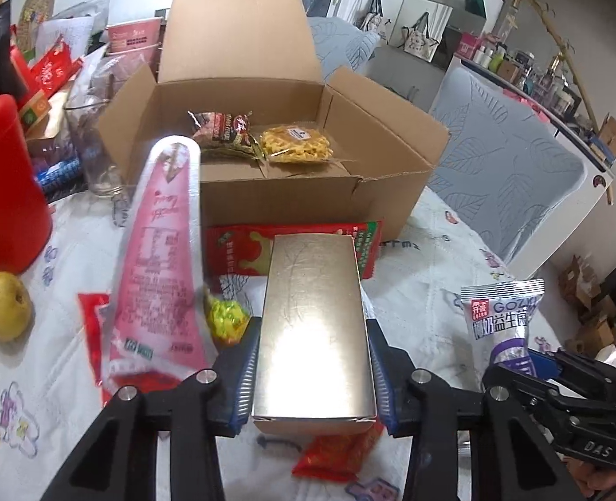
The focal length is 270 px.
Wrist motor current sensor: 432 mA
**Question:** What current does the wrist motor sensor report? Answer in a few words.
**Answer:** 432 mA

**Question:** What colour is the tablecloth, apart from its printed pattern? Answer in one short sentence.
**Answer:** The tablecloth is white.

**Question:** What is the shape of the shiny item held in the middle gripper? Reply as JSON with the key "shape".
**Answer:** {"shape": "rectangular box"}

**Question:** is the gold box at (314, 330) more distant from the lens than the red snack pack at (241, 250)
(yes/no)
**Answer:** No

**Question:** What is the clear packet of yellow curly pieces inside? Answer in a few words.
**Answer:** An open cardboard box

